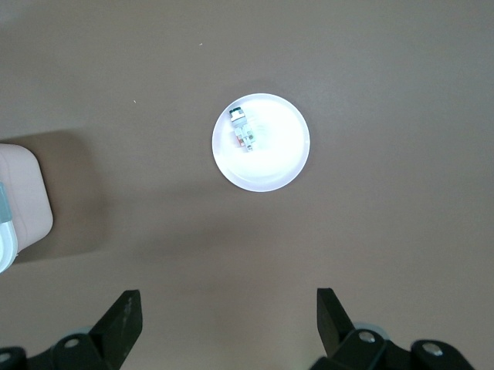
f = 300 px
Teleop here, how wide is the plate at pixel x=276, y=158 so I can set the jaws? 18.4cm
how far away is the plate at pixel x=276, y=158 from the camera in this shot 58.1cm
